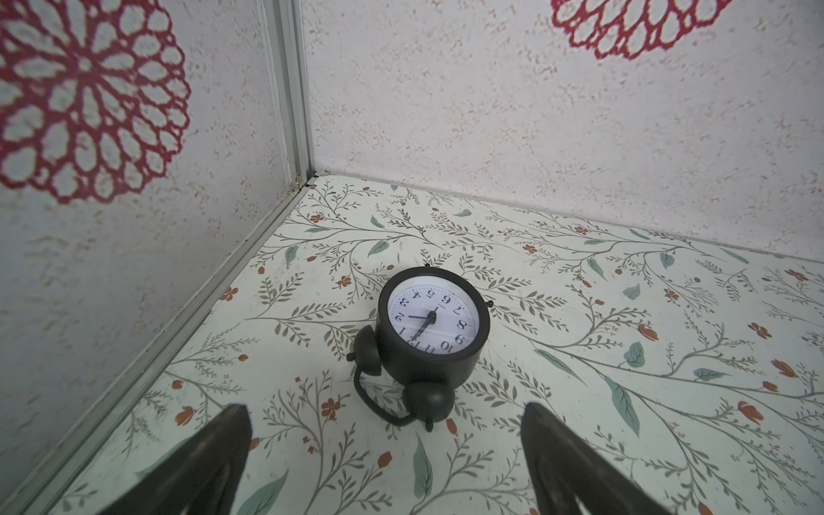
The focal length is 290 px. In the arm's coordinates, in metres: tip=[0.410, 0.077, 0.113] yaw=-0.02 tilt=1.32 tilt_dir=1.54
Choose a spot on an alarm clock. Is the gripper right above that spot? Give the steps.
Alarm clock: pixel (430, 320)
Where the gripper would land: (385, 495)
Offset right in the image: about 0.027 m
Offset up in the image: about 0.080 m
Image right, in the arm's axes = (cos(yaw), sin(yaw)) = (cos(-0.02), sin(-0.02)) = (1.000, -0.020)
Image up, in the arm's axes = (-sin(yaw), cos(yaw)) = (0.020, 1.000)
Move = offset right * image right + offset up * image up = 0.027 * (1.000, -0.020) + 0.080 * (0.020, 1.000) = (0.029, 0.079) m
New position = tip + move = (0.410, 0.077) + (0.029, 0.079) = (0.439, 0.156) m
Length of the move = sqrt(0.029^2 + 0.079^2) = 0.084 m
Lined up (within 0.02 m)? 0.084 >= 0.02, so no
